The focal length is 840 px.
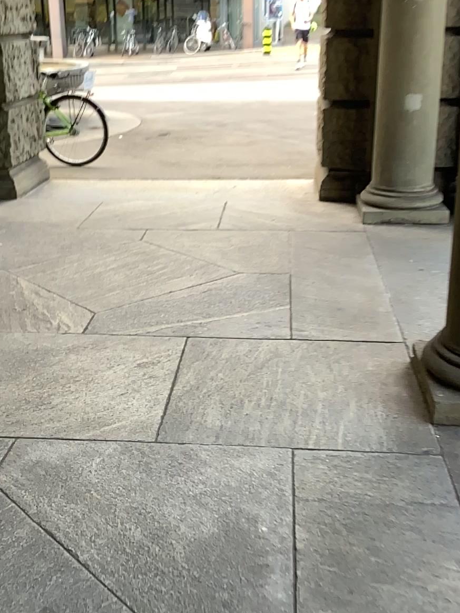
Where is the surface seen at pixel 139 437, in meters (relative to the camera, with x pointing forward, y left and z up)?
(3.03, 0.33, -0.47)

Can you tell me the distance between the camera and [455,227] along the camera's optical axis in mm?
3140

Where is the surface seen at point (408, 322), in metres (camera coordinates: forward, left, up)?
(4.06, -0.85, -0.08)

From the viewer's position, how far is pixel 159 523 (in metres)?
2.53

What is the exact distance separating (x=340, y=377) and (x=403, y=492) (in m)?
0.85

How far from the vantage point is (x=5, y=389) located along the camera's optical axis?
3.38 metres

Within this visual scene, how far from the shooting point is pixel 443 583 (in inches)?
89.7

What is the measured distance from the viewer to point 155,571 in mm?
2315

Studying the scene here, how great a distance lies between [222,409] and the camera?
10.6 ft

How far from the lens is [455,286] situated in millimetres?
3188

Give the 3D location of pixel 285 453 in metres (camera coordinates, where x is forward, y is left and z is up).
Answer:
(2.93, -0.19, -0.50)

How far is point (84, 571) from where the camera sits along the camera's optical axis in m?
2.31

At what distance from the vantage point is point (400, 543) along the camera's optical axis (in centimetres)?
244
